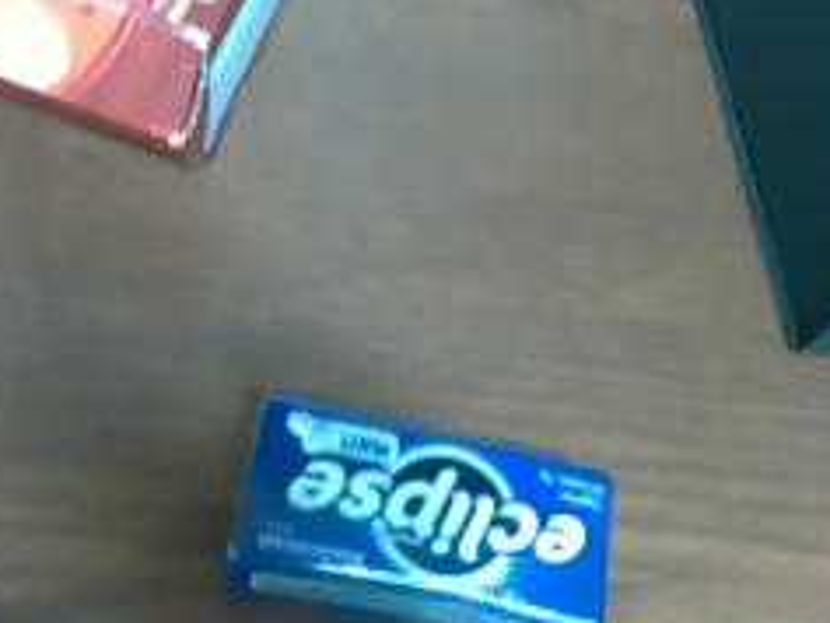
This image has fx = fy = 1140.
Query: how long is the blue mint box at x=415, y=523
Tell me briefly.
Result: Measured end to end, the blue mint box at x=415, y=523 is approximately 7.5 cm.
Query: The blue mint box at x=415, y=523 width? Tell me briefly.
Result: The estimated width of the blue mint box at x=415, y=523 is 3.8 cm.
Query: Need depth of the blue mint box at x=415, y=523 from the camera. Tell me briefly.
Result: The depth of the blue mint box at x=415, y=523 is 22.8 cm.
